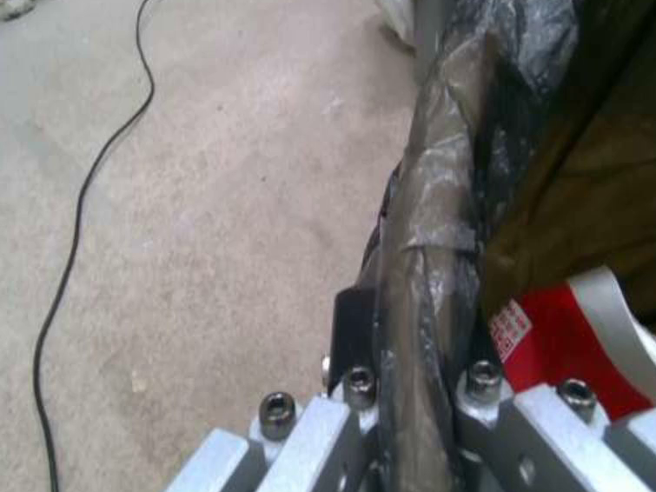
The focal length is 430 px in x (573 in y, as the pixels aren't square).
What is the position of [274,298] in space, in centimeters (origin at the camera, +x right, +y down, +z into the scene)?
(-7.2, 5.5, 59.0)

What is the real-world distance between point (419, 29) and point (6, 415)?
769 mm

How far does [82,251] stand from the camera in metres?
0.71

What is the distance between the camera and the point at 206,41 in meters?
1.14

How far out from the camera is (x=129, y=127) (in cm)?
93.0

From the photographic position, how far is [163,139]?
88.2 cm

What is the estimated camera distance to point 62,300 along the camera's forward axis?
65.0cm

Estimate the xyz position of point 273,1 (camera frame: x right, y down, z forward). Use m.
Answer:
(-0.153, -0.525, 1.247)

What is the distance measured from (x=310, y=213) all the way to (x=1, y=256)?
20.15 inches

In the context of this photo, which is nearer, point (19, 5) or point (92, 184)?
point (92, 184)

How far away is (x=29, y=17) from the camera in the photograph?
1.43 metres

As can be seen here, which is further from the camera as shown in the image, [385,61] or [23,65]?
[23,65]

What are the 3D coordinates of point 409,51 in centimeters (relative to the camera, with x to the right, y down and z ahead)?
(18.6, -32.6, 95.2)

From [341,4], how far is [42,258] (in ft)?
2.76

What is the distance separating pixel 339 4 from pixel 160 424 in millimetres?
953

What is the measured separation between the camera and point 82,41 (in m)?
1.25

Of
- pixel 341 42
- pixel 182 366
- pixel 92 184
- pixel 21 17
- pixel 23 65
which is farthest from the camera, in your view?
pixel 21 17

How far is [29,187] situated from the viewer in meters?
0.84

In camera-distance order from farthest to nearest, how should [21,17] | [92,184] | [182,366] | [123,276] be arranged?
[21,17] → [92,184] → [123,276] → [182,366]

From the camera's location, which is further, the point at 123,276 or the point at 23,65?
the point at 23,65

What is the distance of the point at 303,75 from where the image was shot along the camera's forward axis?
37.68 inches

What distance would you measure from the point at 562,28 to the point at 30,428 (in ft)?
2.06

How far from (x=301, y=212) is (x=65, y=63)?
0.87 metres
